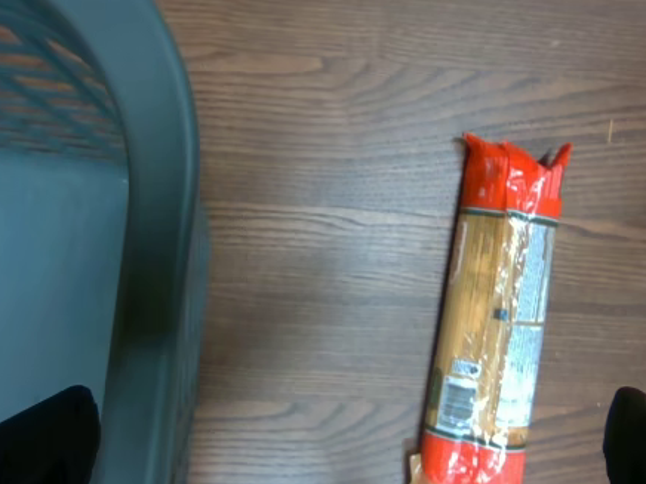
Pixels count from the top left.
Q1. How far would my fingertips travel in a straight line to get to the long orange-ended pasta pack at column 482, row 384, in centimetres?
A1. 31.0 cm

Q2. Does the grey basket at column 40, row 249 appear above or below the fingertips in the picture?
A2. above

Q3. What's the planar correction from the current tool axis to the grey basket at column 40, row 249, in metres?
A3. left 0.230 m and down 0.091 m

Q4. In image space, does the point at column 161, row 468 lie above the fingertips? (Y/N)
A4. N

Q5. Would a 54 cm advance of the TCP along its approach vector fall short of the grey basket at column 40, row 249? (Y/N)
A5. N

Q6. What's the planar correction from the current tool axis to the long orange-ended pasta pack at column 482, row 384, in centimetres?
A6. right 10.8 cm and down 19.1 cm

